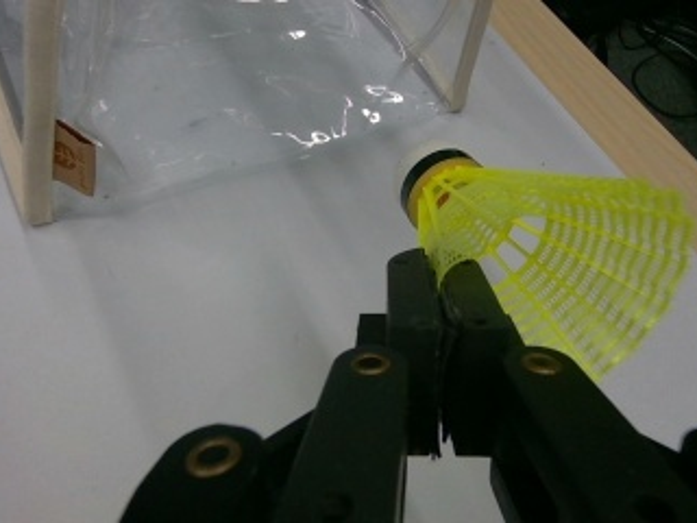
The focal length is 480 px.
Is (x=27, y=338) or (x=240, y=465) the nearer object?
(x=240, y=465)

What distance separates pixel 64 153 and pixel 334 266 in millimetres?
126

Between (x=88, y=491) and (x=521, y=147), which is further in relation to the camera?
(x=521, y=147)

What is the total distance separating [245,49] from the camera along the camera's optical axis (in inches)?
12.02

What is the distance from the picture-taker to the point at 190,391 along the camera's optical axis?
8.04 inches

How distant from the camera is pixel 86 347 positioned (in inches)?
8.23

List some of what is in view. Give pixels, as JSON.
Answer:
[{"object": "yellow shuttlecock", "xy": [539, 256]}]

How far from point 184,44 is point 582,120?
0.28 metres

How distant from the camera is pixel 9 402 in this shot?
0.20 meters

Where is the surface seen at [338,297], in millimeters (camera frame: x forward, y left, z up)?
(231, 4, -17)

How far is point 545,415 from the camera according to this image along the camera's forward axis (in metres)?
0.06

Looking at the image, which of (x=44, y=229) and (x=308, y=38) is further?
(x=308, y=38)

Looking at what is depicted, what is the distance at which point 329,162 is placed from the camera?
0.27m

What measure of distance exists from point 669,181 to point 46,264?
379 mm

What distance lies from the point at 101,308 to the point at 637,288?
209 mm

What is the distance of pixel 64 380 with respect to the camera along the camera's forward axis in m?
0.20

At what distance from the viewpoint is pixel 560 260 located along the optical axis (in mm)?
127

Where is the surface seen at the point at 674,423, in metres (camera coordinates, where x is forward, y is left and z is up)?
(0.216, -0.158, -0.079)
